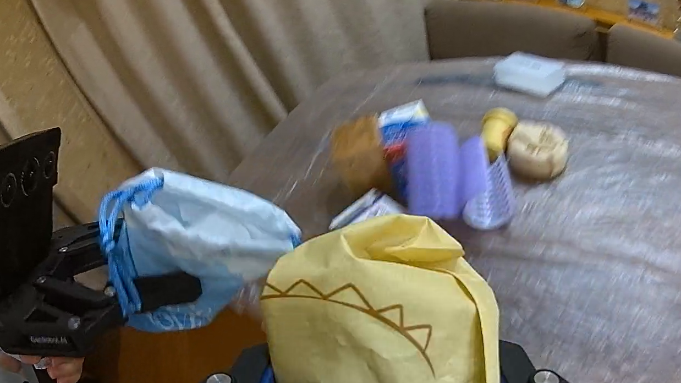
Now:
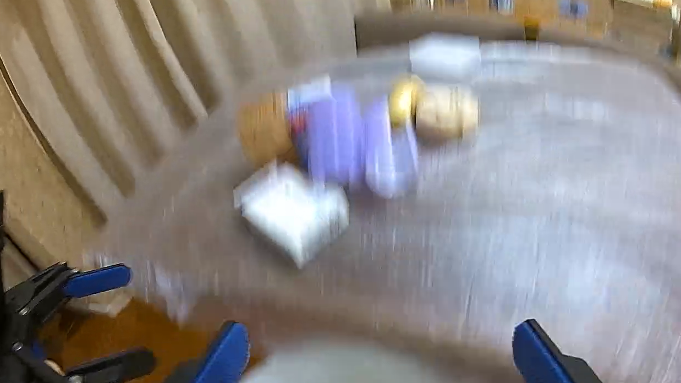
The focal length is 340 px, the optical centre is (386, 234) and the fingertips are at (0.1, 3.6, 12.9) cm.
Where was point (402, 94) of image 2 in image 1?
[495, 127]
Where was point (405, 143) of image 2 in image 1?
[499, 180]
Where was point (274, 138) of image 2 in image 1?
[370, 166]
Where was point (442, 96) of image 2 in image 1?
[533, 131]
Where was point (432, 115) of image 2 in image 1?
[522, 148]
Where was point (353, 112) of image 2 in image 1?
[452, 145]
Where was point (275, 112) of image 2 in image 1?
[371, 138]
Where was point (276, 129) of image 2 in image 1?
[372, 156]
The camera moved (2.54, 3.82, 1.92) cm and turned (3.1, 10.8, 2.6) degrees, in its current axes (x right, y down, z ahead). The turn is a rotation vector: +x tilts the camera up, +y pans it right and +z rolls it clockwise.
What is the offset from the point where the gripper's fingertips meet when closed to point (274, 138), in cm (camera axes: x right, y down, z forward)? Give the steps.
Match in image 1: (370, 166)
Lens distortion: too large to triangulate
Estimated depth ≈ 27.6 cm
Right of the camera ≈ -9.8 cm
Down from the camera ≈ -8.3 cm
From the fingertips = (right, down, depth) − fingertips = (-9.8, -8.3, 27.6) − (0.1, 3.6, 12.9) = (-9.9, -11.9, 14.7) cm
Between the fingers? no
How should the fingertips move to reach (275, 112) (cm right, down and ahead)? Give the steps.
Match in image 1: (371, 138)
Lens distortion: too large to triangulate
Estimated depth ≈ 28.3 cm
Right of the camera ≈ -10.1 cm
Down from the camera ≈ -11.1 cm
From the fingertips = (right, down, depth) − fingertips = (-10.1, -11.1, 28.3) − (0.1, 3.6, 12.9) = (-10.2, -14.7, 15.4) cm
Between the fingers? no
